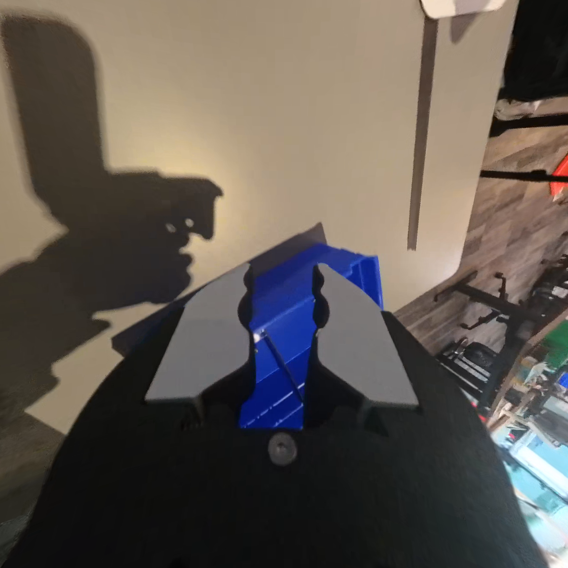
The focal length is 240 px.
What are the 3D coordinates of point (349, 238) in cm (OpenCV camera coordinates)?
(10.1, -7.1, 36.9)

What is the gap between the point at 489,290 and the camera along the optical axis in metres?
2.66

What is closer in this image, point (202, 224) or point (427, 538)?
point (427, 538)

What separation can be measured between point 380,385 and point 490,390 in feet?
8.84

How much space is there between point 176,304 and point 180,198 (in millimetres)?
123

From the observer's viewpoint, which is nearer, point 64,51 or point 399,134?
point 64,51

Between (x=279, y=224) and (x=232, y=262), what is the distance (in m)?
0.08

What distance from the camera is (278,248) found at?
0.32m

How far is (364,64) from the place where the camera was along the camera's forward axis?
266 mm

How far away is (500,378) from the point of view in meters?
1.84

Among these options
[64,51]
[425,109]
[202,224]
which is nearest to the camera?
[64,51]

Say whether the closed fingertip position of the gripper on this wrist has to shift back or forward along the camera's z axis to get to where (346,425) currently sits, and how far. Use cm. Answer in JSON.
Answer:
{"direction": "back", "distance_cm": 8.7}

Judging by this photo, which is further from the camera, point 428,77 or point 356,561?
point 428,77

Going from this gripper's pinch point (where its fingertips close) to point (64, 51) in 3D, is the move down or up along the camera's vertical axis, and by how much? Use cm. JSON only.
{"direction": "up", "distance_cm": 15.5}

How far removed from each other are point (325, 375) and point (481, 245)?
2.71 metres

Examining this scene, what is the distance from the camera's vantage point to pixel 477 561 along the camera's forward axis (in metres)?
0.04

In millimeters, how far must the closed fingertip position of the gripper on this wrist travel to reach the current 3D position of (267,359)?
286

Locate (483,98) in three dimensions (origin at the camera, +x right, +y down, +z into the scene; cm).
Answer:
(30.9, -28.8, 36.9)

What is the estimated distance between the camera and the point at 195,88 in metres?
0.21

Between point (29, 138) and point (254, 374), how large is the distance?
0.25 m

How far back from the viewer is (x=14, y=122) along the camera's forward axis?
171 mm

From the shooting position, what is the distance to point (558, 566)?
12.720 feet

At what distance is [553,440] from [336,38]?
389.3cm

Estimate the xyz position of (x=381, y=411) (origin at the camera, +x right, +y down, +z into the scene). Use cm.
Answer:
(2.5, 3.2, 6.0)

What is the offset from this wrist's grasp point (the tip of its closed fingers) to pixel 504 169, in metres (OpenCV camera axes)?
(1.647, -0.845, 1.636)

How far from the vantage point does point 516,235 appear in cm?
237.8

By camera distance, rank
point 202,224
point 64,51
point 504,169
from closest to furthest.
point 64,51
point 202,224
point 504,169
